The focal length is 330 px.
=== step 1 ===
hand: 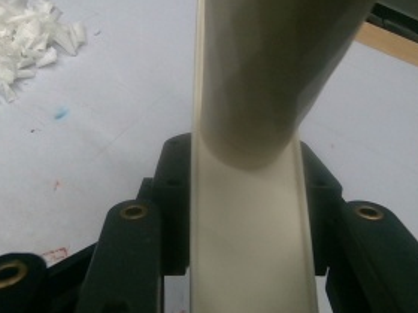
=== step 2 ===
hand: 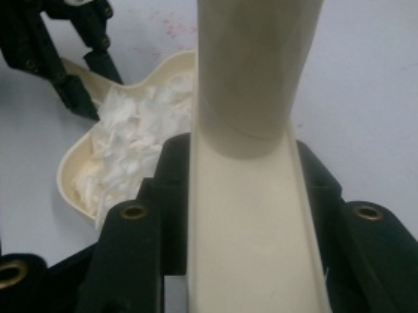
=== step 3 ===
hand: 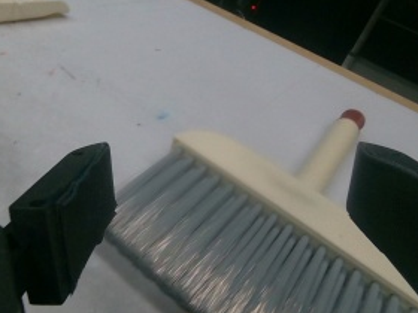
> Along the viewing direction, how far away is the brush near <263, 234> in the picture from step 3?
16.7 centimetres
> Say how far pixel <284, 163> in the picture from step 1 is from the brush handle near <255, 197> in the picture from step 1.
1.3 centimetres
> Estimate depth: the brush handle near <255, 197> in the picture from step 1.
8.0 centimetres
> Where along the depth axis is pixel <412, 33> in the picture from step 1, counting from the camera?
152.4 centimetres
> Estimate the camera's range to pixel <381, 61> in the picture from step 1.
33.9 centimetres
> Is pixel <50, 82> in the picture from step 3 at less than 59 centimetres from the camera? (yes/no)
yes
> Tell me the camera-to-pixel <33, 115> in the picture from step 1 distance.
23.1 centimetres
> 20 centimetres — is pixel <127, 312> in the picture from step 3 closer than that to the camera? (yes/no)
yes
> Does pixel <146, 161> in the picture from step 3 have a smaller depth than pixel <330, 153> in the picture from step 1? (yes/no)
yes
